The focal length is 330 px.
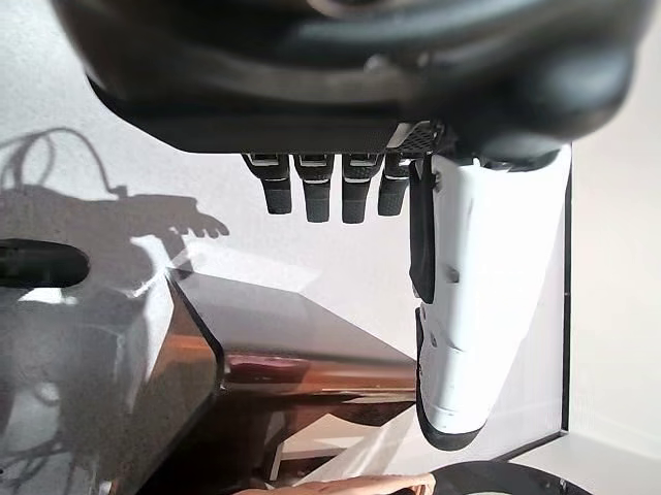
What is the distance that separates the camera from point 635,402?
1.246m

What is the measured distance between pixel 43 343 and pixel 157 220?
23.5 centimetres

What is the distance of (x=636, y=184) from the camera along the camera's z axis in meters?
1.314

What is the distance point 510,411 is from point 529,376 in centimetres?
17.0

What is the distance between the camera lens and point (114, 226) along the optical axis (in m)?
0.535

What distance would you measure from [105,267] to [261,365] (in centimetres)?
40.2

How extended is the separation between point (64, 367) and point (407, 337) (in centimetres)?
73.1

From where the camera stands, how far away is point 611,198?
139.7 centimetres

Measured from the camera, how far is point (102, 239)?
0.525 meters

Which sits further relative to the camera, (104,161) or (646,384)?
(646,384)

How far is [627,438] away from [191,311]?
1645 mm

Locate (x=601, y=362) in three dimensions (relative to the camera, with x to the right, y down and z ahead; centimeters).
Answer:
(103.6, 47.4, 135.2)

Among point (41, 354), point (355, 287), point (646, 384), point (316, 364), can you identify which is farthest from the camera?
point (646, 384)

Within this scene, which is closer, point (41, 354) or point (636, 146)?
point (41, 354)

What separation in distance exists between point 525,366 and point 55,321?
140.6 centimetres

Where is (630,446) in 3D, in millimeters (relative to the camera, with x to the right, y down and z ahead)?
(1060, 744, 1241)

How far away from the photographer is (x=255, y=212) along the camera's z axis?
68.1 cm

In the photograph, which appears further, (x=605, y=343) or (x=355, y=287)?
(x=605, y=343)

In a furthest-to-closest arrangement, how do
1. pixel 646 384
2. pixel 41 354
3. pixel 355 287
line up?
pixel 646 384 → pixel 355 287 → pixel 41 354

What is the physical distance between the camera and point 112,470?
538 millimetres

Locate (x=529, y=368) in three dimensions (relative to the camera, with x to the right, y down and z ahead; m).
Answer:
(0.716, 0.478, 1.295)

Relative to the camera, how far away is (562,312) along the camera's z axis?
1489mm

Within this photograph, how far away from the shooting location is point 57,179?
49.4cm
